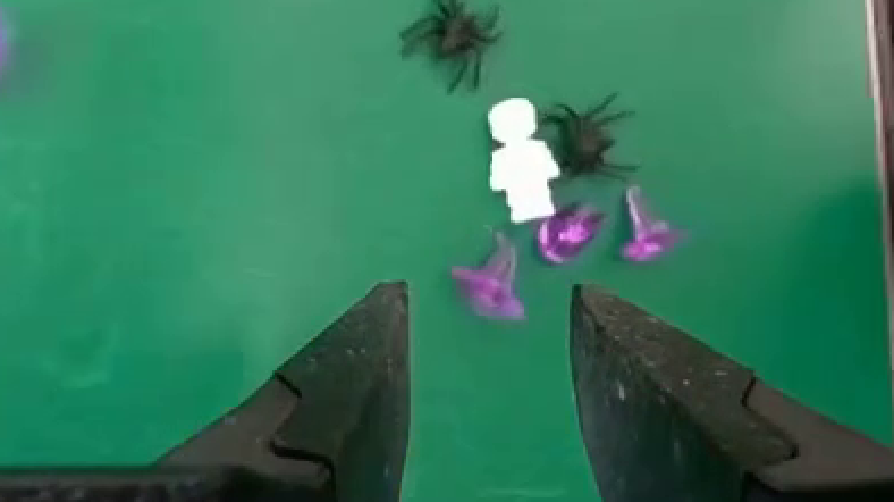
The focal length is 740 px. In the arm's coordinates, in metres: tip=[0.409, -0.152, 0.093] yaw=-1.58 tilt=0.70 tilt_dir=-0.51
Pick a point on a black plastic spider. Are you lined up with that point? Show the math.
Black plastic spider: at (584, 137)
Spot straight below the gripper: (336, 340)
Offset right in the picture ≈ 0.076 m
Offset up in the picture ≈ 0.063 m
Picture right, in the arm's axes = (cos(yaw), sin(yaw)) = (cos(-1.58), sin(-1.58)) = (-0.009, -1.000)
Picture up, in the arm's axes = (-sin(yaw), cos(yaw)) = (1.000, -0.009)
Move = offset right × picture right + offset up × picture up = 0.076 × (-0.009, -1.000) + 0.063 × (1.000, -0.009) = (0.062, -0.077) m
New position = tip + move = (0.409, -0.152) + (0.062, -0.077) = (0.471, -0.229) m
Distance to move = √(0.062² + (-0.077)²) = 0.099 m
Lined up (within 0.02 m)? 0.099 ≥ 0.02, so no
